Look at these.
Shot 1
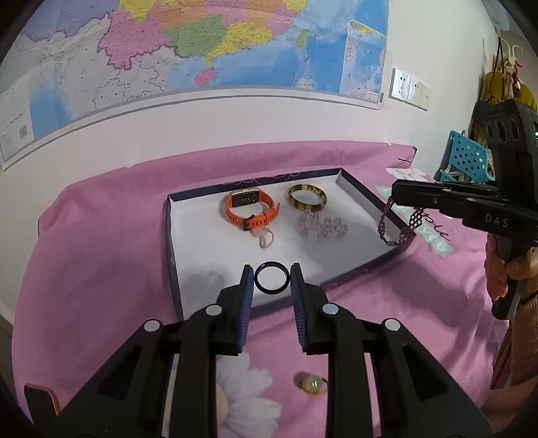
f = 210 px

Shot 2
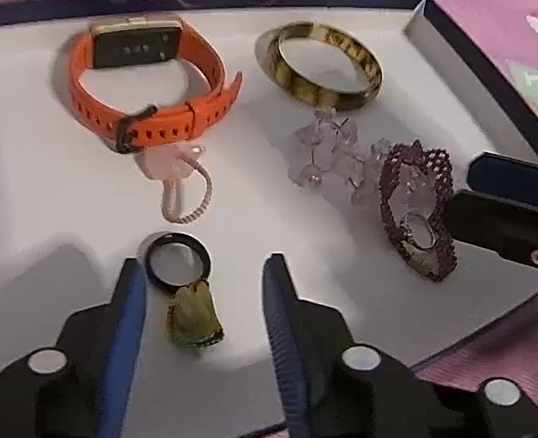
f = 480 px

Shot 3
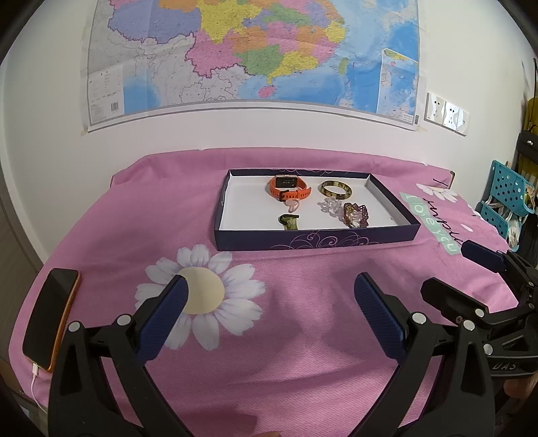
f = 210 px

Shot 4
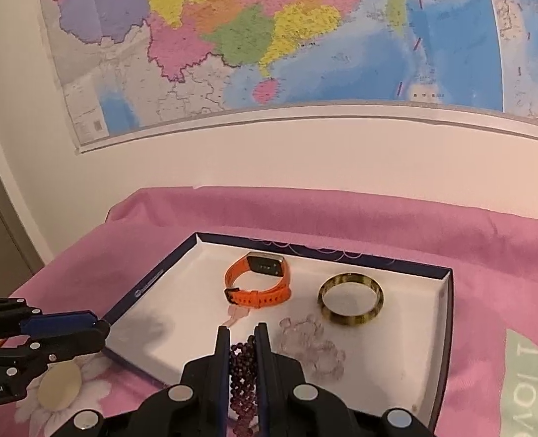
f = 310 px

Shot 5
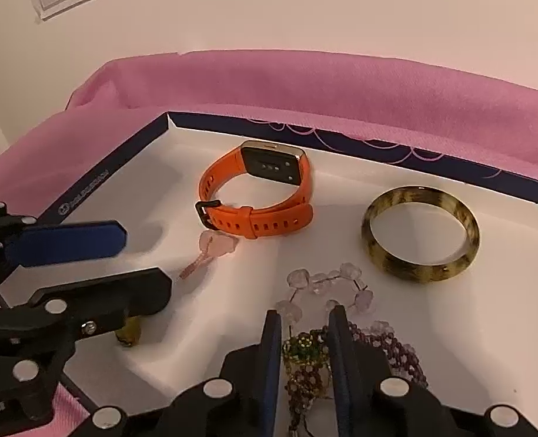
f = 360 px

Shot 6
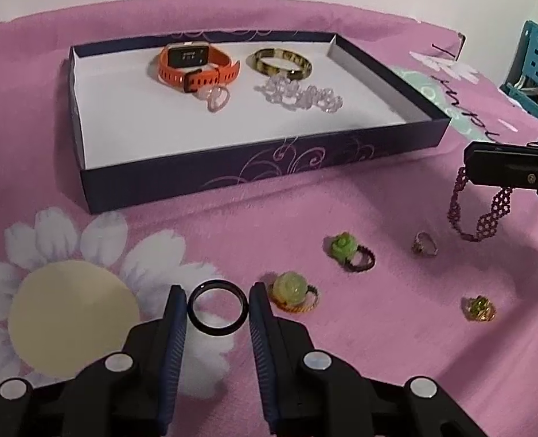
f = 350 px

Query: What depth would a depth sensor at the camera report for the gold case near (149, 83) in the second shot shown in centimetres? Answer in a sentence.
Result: It's about 20.0cm away.
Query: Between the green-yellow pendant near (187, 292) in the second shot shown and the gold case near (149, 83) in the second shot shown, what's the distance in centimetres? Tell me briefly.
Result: roughly 10.4cm
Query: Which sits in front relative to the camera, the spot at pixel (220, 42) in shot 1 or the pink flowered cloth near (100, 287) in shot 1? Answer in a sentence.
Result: Pretty sure it's the pink flowered cloth near (100, 287) in shot 1.
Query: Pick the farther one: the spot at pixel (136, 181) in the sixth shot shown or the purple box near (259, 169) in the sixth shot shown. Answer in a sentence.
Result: The purple box near (259, 169) in the sixth shot shown is further.
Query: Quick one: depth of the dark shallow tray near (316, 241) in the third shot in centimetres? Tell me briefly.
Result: Somewhere near 24.9cm.
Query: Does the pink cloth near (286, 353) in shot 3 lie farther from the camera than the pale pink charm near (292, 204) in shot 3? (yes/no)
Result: No
